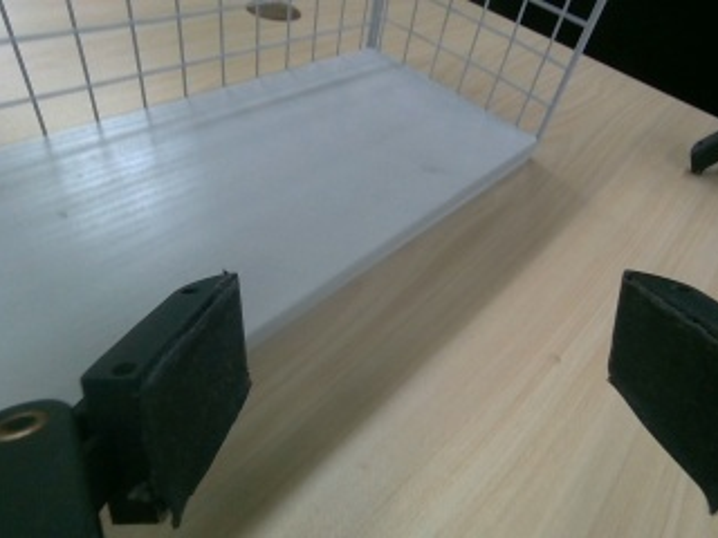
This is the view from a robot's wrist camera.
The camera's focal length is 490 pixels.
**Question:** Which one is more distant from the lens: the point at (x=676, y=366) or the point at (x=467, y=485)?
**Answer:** the point at (x=467, y=485)

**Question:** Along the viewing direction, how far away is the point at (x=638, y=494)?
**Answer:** approx. 6.9 inches

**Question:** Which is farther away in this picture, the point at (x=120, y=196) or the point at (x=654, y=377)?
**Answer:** the point at (x=120, y=196)

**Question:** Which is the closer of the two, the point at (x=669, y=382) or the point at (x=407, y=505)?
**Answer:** the point at (x=669, y=382)

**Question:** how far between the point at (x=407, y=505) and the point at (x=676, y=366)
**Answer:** approx. 4.4 inches

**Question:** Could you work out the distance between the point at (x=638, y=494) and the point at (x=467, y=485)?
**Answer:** approx. 2.6 inches

